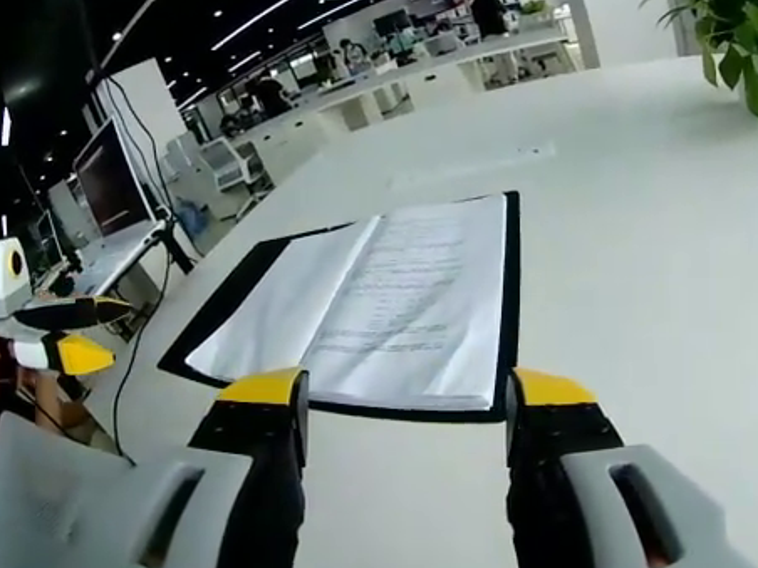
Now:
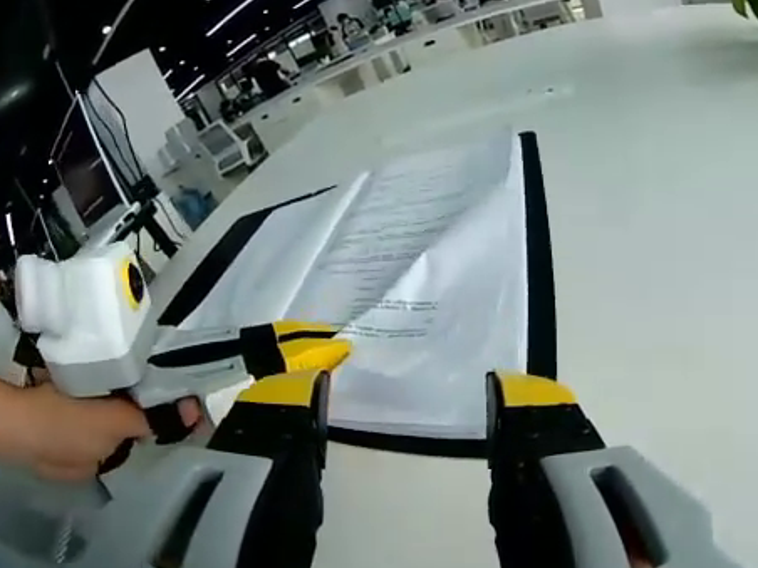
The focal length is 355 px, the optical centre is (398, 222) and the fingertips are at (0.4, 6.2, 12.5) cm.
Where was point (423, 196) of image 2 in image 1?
[428, 242]
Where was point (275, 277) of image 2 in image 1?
[305, 299]
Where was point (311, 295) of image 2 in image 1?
[339, 315]
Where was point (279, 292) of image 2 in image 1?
[310, 312]
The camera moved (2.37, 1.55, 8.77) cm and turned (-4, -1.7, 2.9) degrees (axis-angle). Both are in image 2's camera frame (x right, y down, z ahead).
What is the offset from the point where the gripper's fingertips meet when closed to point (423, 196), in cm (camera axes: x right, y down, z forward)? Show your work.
Match in image 1: (428, 242)
Lens distortion: small
Without the rotation = (428, 242) rotated by (4, 1.7, -2.9) degrees = (439, 215)
Disparity in y = 215 − 196 = 19 px
Pixels from centre = 215 − 222 = -7 px
Depth = (focal length × move down − pixels from centre × move ahead) ÷ disparity = (355 × 1.55 − (-7) × 8.77) ÷ 19 = (550.25 − (-61.39)) ÷ 19 = 611.64 ÷ 19 = 32.2 cm
Right of the camera = (x − centre x) × depth ÷ focal length = (423 − 398) × 32.2 ÷ 355 = 2.3 cm
Down from the camera = (y − centre y) × depth ÷ focal length = (196 − 222) × 32.2 ÷ 355 = -2.4 cm
From the fingertips = (right, down, depth) − fingertips = (2.3, -2.4, 32.2) − (0.4, 6.2, 12.5) = (1.9, -8.6, 19.7) cm
Between the fingers? no
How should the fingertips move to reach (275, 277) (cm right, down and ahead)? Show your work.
Match in image 1: (305, 299)
Lens distortion: small
Without the rotation = (305, 299) rotated by (4, 1.7, -2.9) degrees = (321, 277)
Disparity in x = 321 − 275 = 46 px
Pixels from centre = 321 − 398 = -77 px
Depth = (focal length × move right − pixels from centre × move ahead) ÷ disparity = (355 × 2.37 − (-77) × 8.77) ÷ 46 = (841.35 − (-675.29)) ÷ 46 = 1516.64 ÷ 46 = 33.0 cm
Right of the camera ≈ -12.0 cm
Down from the camera ≈ 5.4 cm
From the fingertips = (right, down, depth) − fingertips = (-12.0, 5.4, 33.0) − (0.4, 6.2, 12.5) = (-12.4, -0.8, 20.5) cm
Between the fingers? no
